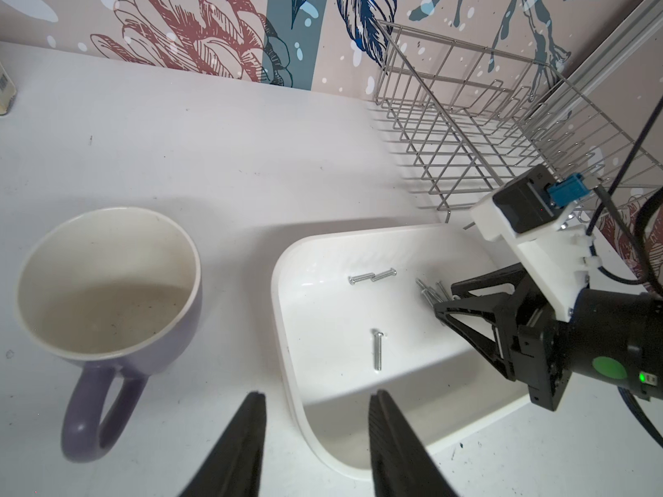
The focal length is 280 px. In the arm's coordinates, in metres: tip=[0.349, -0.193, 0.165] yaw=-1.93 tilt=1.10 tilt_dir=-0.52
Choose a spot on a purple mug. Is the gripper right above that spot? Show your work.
Purple mug: pixel (109, 285)
Going straight down, the gripper lands at: (259, 428)
Error right in the image ≈ -0.122 m
Error up in the image ≈ 0.078 m
Image right, in the arm's axes = (cos(yaw), sin(yaw)) = (cos(-1.93), sin(-1.93)) = (-0.352, -0.936)
Image up, in the arm's axes = (-sin(yaw), cos(yaw)) = (0.936, -0.352)
Move = error right × image right + error up × image up = -0.122 × (-0.352, -0.936) + 0.078 × (0.936, -0.352) = (0.116, 0.087) m
Target = tip + move = (0.349, -0.193) + (0.116, 0.087) = (0.465, -0.106) m
Distance to move = √(0.116² + 0.087²) = 0.145 m
Lined up (within 0.02 m)? 0.145 ≥ 0.02, so no
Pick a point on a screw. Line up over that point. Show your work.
Screw: pixel (377, 334)
Going straight down, the gripper lands at: (259, 428)
Error right in the image ≈ 0.109 m
Error up in the image ≈ 0.078 m
Image right, in the arm's axes = (cos(yaw), sin(yaw)) = (cos(-1.93), sin(-1.93)) = (-0.352, -0.936)
Image up, in the arm's axes = (-sin(yaw), cos(yaw)) = (0.936, -0.352)
Move = error right × image right + error up × image up = 0.109 × (-0.352, -0.936) + 0.078 × (0.936, -0.352) = (0.035, -0.129) m
Target = tip + move = (0.349, -0.193) + (0.035, -0.129) = (0.384, -0.322) m
Distance to move = √(0.035² + (-0.129)²) = 0.134 m
Lined up to begin with (within 0.02 m)? 0.134 ≥ 0.02, so no
